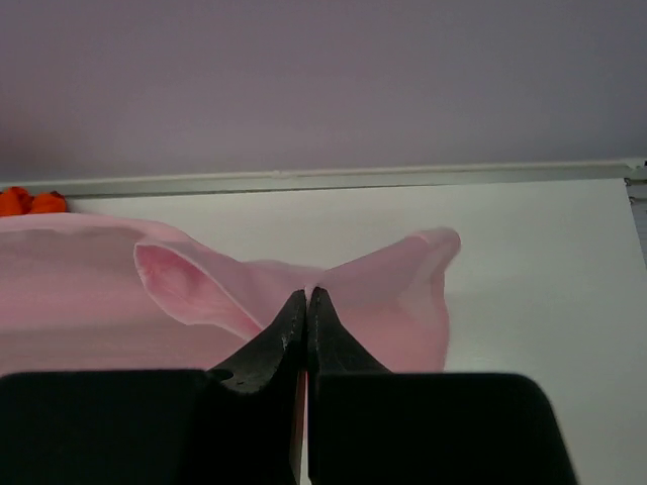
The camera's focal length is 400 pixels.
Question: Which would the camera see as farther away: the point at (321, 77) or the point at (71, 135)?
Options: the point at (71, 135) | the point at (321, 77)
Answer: the point at (71, 135)

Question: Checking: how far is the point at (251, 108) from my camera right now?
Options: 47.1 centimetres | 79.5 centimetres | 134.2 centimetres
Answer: 47.1 centimetres

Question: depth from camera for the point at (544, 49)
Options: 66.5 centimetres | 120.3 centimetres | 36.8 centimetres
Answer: 36.8 centimetres

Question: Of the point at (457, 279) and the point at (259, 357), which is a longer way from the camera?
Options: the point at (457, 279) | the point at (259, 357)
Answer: the point at (457, 279)

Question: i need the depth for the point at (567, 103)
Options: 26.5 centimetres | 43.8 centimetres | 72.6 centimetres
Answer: 43.8 centimetres

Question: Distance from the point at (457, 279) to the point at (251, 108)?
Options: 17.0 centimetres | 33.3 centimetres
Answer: 33.3 centimetres

